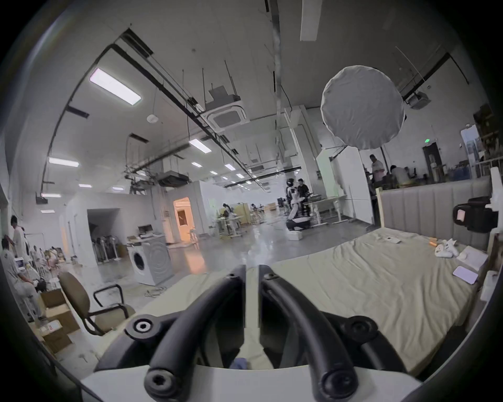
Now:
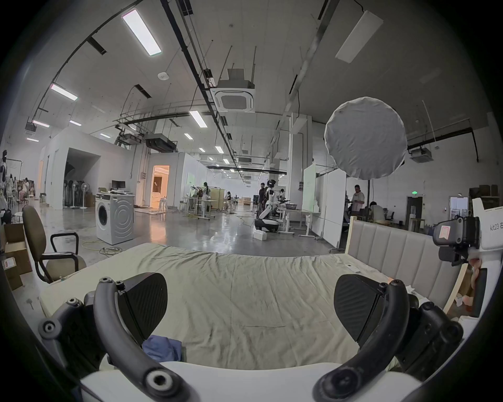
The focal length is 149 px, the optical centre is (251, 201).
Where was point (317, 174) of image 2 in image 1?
[331, 158]
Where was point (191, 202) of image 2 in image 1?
[219, 224]
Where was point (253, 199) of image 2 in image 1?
[277, 203]
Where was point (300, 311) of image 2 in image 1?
[353, 298]
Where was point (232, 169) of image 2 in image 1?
[248, 182]
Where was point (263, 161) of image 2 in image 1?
[275, 164]
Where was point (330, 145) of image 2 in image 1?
[332, 127]
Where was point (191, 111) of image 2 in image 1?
[191, 141]
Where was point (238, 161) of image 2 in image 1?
[251, 171]
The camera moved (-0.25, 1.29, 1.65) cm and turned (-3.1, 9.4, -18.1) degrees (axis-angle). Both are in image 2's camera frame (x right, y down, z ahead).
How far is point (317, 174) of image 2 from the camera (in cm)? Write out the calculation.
Match in image 1: (331, 158)
Lens distortion: too large to triangulate
Depth: about 440.7 cm
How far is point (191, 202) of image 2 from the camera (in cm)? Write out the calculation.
Match in image 1: (219, 224)
Lens distortion: small
Without the rotation = (219, 224) rotated by (3.1, -9.4, 18.1) degrees = (188, 201)
Disparity in x = 188 - 191 = -3 px, too small to triangulate
Depth: about 673.4 cm
